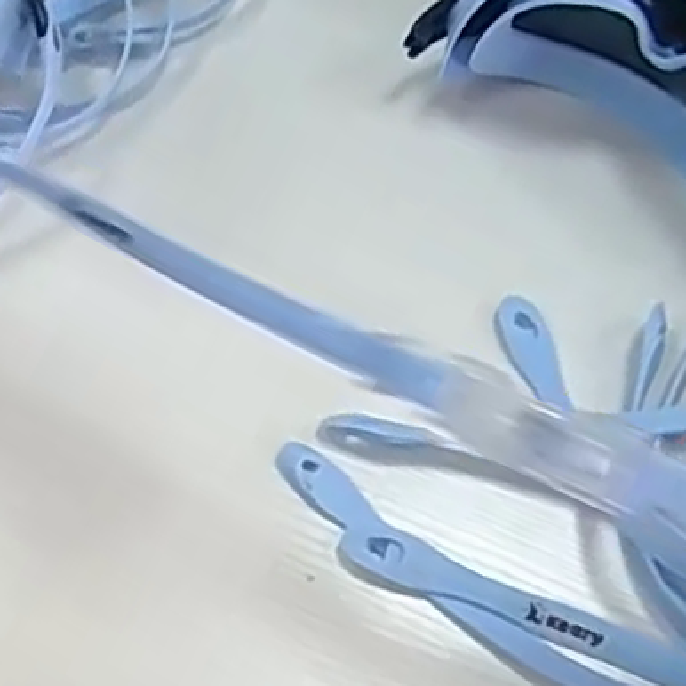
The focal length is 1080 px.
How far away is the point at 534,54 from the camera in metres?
0.480

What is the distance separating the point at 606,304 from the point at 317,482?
142mm

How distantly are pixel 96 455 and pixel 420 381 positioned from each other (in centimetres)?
15.3

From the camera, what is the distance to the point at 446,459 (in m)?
0.400

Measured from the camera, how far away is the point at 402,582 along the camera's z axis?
1.226 feet

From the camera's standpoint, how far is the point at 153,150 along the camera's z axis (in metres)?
0.459

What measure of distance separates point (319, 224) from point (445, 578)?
0.157 meters

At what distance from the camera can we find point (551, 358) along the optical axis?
0.420 m

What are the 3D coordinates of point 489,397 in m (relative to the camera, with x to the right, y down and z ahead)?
(0.037, 0.014, 0.291)

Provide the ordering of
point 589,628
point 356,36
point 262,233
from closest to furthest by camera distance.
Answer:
point 589,628
point 262,233
point 356,36

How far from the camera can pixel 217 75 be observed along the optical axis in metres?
0.487

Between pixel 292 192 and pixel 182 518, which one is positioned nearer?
pixel 182 518

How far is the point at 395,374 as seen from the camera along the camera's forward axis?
29.2cm

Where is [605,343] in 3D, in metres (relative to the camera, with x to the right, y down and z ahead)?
(0.099, -0.001, 0.433)

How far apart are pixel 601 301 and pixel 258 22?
0.205 metres

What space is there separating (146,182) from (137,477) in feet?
0.430

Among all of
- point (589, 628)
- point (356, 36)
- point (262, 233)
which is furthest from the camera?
point (356, 36)

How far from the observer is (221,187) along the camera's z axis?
45.7cm

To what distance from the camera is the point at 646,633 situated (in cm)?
37.9

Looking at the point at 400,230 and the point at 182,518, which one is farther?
the point at 400,230

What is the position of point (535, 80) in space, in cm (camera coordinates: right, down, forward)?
(8.5, -11.7, 48.9)

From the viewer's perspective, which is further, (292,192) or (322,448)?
(292,192)

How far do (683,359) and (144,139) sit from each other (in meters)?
0.235
